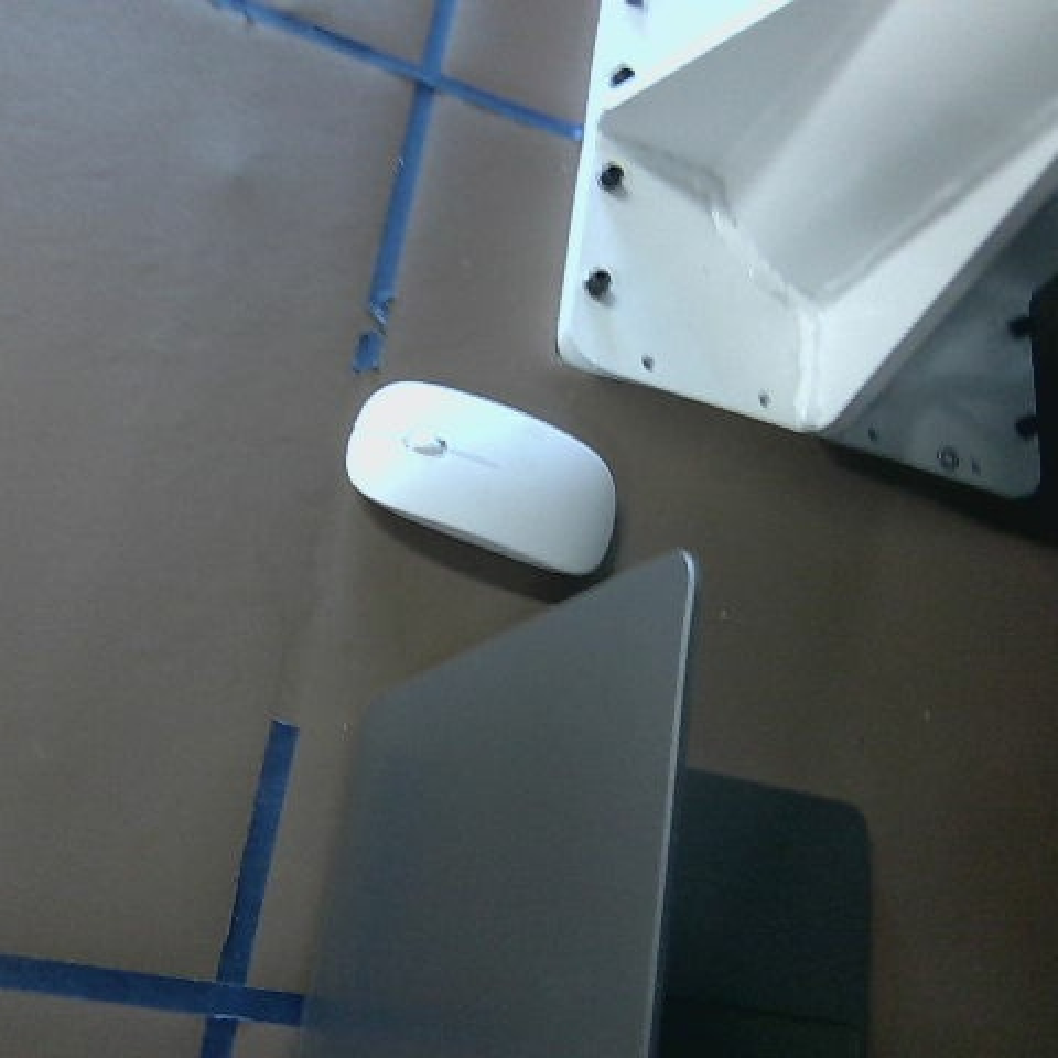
* **the mouse longest dimension (centimetres):** 11
* **the mouse z distance from camera (centimetres):** 39
